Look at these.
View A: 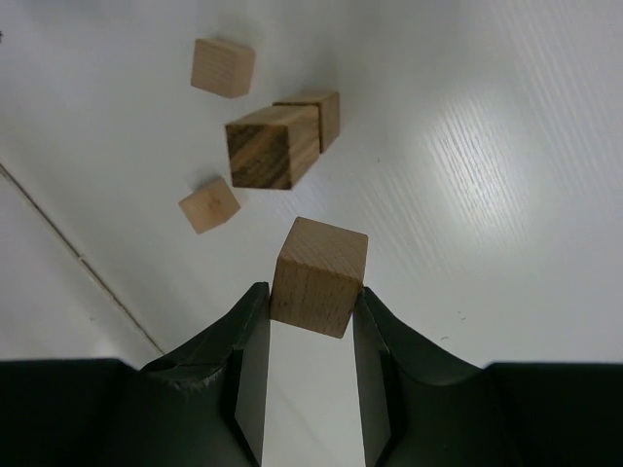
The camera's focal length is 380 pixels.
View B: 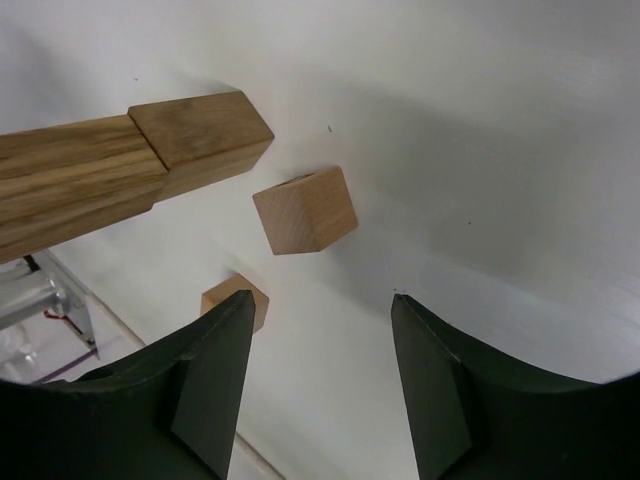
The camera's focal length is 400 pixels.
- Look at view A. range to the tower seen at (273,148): 0.167 m
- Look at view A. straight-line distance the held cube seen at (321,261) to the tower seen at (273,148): 0.063 m
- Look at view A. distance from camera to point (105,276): 0.387 m
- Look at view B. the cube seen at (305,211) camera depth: 0.158 m
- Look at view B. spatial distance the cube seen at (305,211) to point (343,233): 0.024 m
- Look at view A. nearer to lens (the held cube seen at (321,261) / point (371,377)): point (371,377)
